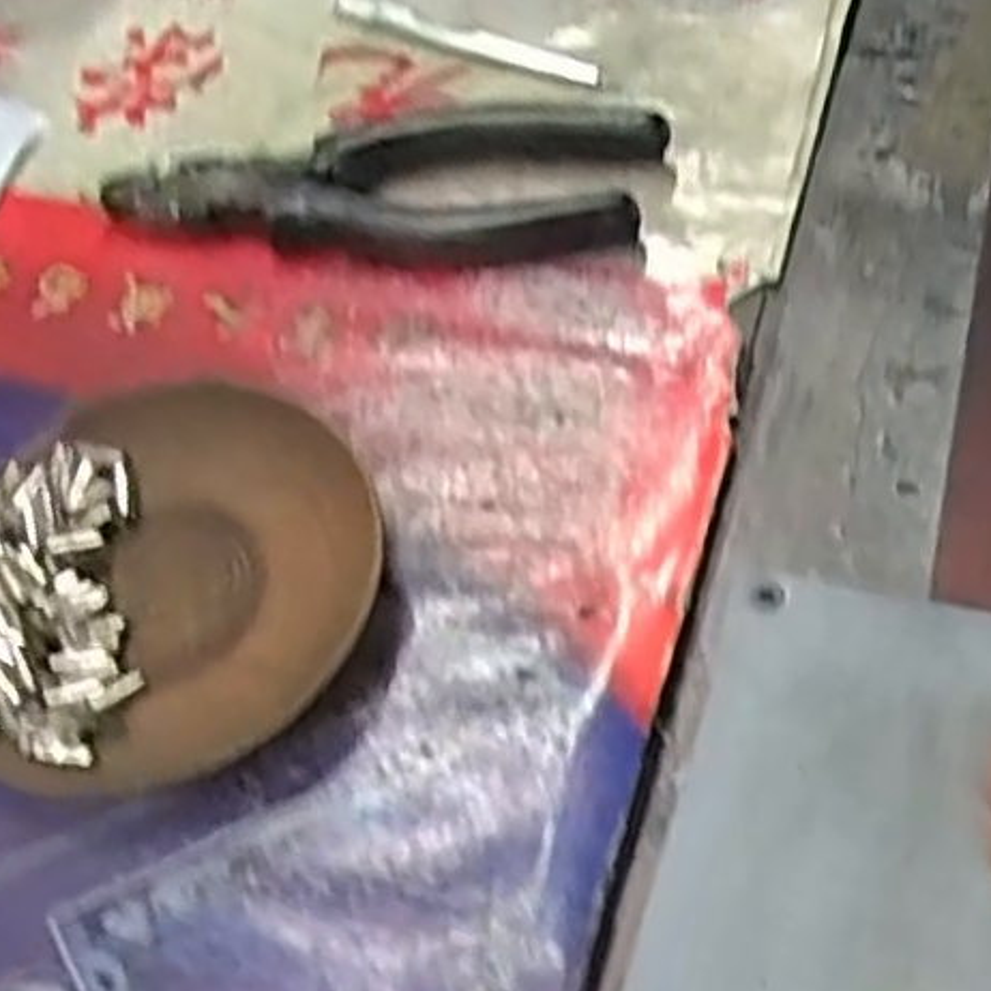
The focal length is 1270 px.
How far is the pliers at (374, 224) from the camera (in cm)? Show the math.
Edges: (103, 209), (665, 159)
Actual size across the view ~ 17.0 cm
Size in pixels = sqrt((665 - 103)**2 + (209 - 159)**2) = 564 px
Depth = focal length * actual size / size in pixels = 1270 * 17.0 / 564 = 38.3 cm
